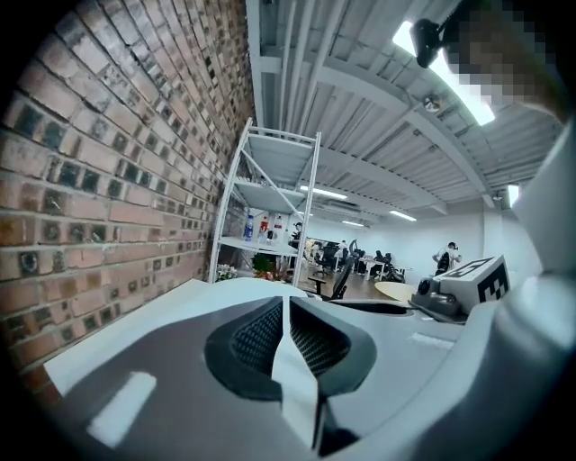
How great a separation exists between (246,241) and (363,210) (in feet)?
14.159

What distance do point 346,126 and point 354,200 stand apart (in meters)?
2.681

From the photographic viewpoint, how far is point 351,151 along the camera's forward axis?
230.3 cm

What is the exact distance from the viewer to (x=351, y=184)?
11.659 ft

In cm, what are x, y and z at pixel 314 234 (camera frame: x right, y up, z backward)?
(93.9, -12.9, -452.6)

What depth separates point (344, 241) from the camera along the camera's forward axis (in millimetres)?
4541

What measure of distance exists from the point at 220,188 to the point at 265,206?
2.218 feet

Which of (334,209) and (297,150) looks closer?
(297,150)

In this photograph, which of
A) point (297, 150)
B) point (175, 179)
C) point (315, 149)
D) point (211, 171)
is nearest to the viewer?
point (175, 179)

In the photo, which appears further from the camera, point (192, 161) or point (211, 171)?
point (211, 171)

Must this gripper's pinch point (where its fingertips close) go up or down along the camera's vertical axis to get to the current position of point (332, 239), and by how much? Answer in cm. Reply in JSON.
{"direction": "down", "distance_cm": 23.8}

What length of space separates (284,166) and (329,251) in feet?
12.597

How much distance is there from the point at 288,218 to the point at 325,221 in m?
2.894

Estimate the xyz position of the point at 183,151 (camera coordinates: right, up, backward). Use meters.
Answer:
(-0.444, 0.340, -0.449)

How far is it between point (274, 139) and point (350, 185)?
11.002ft

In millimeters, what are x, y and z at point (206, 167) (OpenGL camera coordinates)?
(-460, 361, -672)

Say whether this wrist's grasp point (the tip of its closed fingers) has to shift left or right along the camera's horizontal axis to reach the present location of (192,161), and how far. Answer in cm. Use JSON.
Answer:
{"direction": "left", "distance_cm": 46.0}

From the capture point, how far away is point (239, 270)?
5.122 ft

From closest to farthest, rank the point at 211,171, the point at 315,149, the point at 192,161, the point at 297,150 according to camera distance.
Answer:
the point at 192,161
the point at 211,171
the point at 315,149
the point at 297,150

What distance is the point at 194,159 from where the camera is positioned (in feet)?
1.797

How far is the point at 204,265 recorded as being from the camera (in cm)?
86.9

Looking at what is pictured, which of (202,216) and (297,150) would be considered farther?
(297,150)

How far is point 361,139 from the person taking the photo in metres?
1.904

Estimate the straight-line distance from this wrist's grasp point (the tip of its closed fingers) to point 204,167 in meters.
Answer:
0.823

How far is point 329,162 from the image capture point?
2.462m

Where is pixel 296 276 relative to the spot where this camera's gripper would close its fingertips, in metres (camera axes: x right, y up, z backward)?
(0.058, -0.260, -0.780)

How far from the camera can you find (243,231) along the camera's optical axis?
190.3 cm
